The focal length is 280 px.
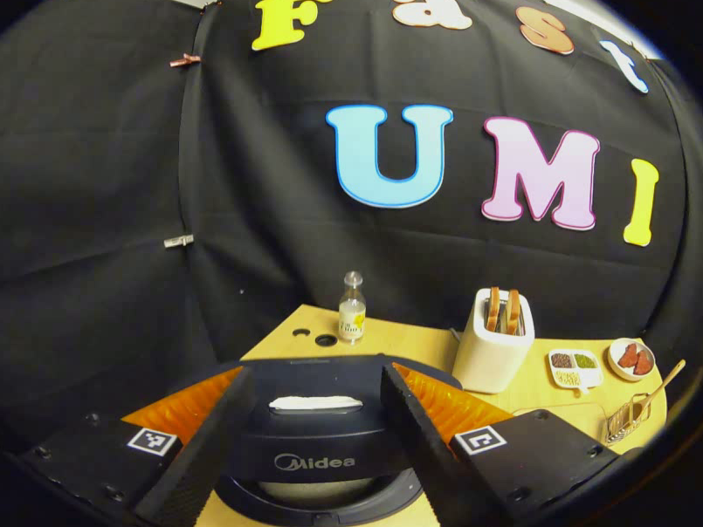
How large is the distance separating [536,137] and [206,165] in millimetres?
980

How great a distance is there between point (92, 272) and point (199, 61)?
0.889m

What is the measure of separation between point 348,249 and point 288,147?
14.59 inches

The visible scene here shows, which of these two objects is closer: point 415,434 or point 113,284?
point 415,434

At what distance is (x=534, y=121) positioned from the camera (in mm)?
511

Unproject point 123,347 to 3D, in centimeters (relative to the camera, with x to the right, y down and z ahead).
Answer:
(-67.1, 30.3, 59.5)

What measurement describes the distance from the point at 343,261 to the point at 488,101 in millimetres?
643

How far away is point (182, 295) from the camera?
2.694ft

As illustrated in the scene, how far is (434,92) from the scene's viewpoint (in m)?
0.568

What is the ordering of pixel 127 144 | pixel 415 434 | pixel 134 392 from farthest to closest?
pixel 134 392, pixel 127 144, pixel 415 434

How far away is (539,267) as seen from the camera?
0.640 meters

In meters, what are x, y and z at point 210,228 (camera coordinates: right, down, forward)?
(-0.457, -0.130, 0.822)

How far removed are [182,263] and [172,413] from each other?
87.8 centimetres

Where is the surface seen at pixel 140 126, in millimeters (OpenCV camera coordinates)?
(-617, -467, 555)

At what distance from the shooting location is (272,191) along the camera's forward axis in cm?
74.4

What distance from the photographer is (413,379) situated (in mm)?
130

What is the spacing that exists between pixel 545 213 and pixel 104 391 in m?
1.373

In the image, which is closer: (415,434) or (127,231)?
(415,434)

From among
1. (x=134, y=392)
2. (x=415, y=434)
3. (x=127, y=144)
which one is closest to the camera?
(x=415, y=434)

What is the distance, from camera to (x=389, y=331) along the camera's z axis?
0.719 meters

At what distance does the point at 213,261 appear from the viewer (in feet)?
2.803

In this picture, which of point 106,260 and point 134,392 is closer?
point 106,260

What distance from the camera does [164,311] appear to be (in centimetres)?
74.9
